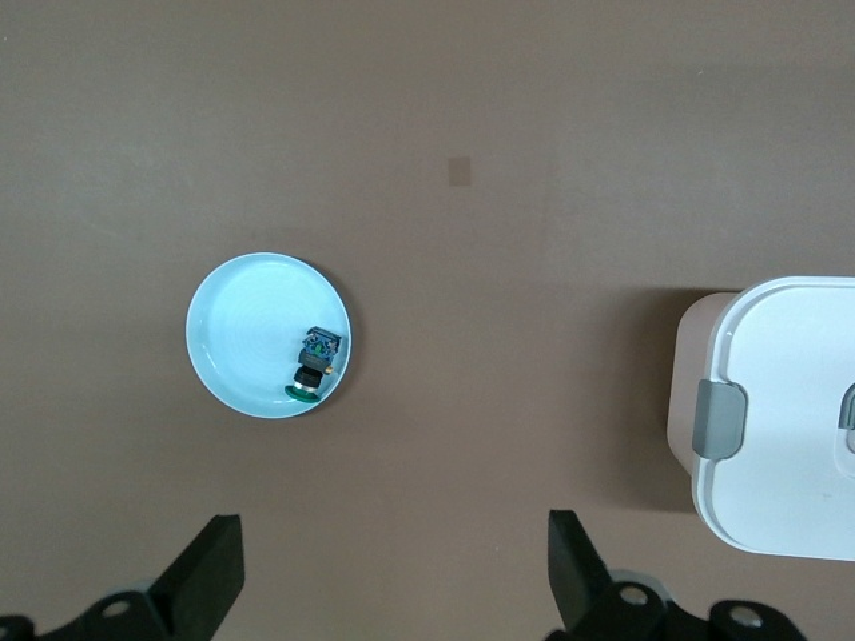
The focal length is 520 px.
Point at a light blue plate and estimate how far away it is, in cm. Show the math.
Position in the image: (257, 306)
Opposite edges: (268, 254), (268, 417)
Size in pixels = 417 - 254 = 163 px
Actual size ≈ 18.2 cm
Distance = focal length × actual size / size in pixels = 520 × 18.2 / 163 = 58.1 cm
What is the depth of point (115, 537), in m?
0.63
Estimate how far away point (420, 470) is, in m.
0.60
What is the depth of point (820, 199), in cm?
53.6
